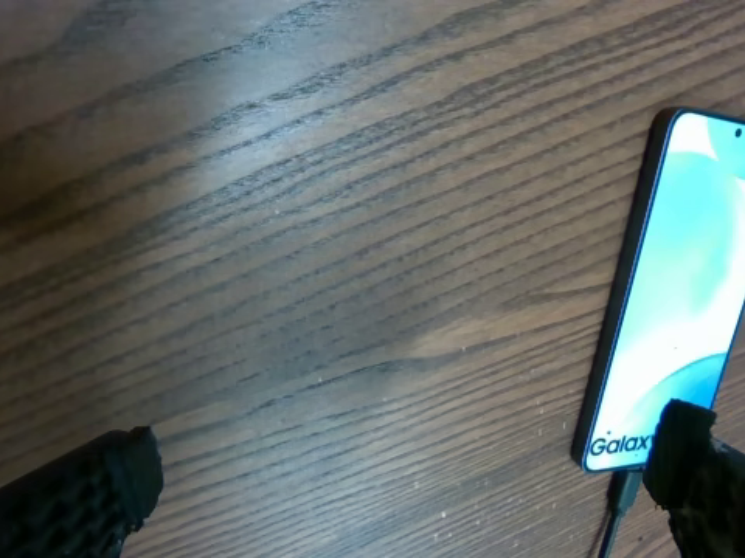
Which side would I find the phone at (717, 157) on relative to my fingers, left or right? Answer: Aligning the TCP with the phone at (717, 157) requires a shift to the right.
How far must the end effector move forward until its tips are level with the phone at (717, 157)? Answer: Only counting the approach direction, the phone at (717, 157) is forward of the fingertip plane by 12.8 cm.
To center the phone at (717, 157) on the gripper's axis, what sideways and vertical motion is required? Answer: Aligning the claw with the phone at (717, 157) in the gripper's own frame takes 13.2 cm to the right and 2.9 cm up.
